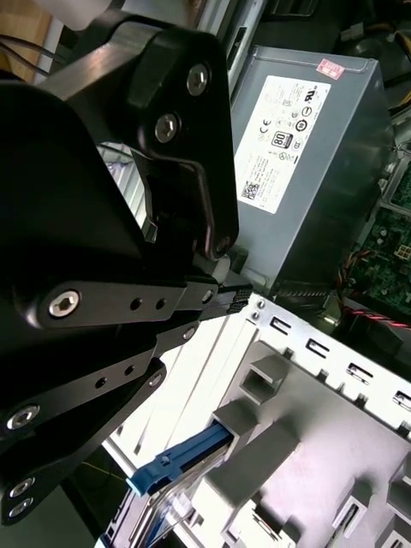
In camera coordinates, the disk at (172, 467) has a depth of 0.27 m.
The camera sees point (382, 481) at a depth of 0.30 m.
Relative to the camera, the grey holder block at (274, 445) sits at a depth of 0.31 m.
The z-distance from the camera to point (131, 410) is 0.11 m.
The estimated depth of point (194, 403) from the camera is 0.41 m.
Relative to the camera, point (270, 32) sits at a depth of 0.23 m.
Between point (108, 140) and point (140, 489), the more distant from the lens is point (140, 489).
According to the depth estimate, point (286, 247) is 0.20 m from the camera.
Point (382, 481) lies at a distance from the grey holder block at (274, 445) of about 0.10 m.
